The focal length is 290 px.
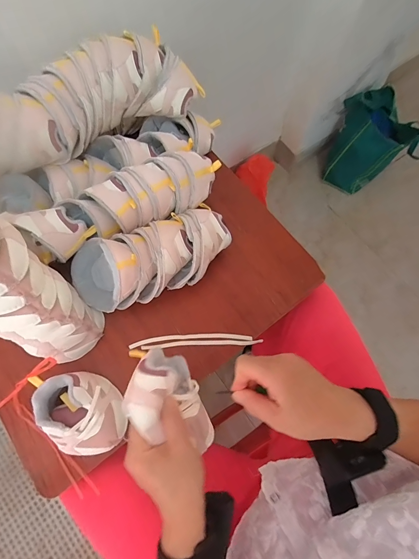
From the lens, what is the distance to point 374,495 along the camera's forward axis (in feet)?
1.047

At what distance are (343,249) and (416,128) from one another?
534 millimetres

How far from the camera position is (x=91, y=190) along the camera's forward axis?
448 mm

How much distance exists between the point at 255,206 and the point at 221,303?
8.97 inches

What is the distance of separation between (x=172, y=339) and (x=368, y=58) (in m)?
1.191

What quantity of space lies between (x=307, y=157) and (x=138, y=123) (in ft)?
3.045

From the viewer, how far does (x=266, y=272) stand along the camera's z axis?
539 millimetres

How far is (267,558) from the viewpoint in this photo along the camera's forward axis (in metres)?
0.312

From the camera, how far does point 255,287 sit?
527 mm

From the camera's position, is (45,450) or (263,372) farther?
(45,450)

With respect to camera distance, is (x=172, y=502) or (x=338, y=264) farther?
(x=338, y=264)

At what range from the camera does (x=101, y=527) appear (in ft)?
1.359

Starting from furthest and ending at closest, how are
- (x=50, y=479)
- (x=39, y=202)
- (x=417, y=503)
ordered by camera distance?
1. (x=39, y=202)
2. (x=50, y=479)
3. (x=417, y=503)

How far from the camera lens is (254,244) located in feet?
1.846

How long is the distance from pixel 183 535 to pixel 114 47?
2.126ft

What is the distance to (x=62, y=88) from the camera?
0.441m

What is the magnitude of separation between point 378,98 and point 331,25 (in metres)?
0.407

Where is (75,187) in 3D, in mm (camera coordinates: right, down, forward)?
(-233, -160, 500)

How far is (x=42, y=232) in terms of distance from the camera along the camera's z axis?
406 mm

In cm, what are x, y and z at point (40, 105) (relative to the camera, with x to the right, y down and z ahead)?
(-25.5, -26.2, 43.4)

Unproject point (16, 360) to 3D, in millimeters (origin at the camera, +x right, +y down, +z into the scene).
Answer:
(-322, 135, 482)

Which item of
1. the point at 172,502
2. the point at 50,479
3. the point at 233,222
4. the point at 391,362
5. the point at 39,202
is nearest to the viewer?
the point at 172,502

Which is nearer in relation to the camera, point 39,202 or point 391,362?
point 39,202
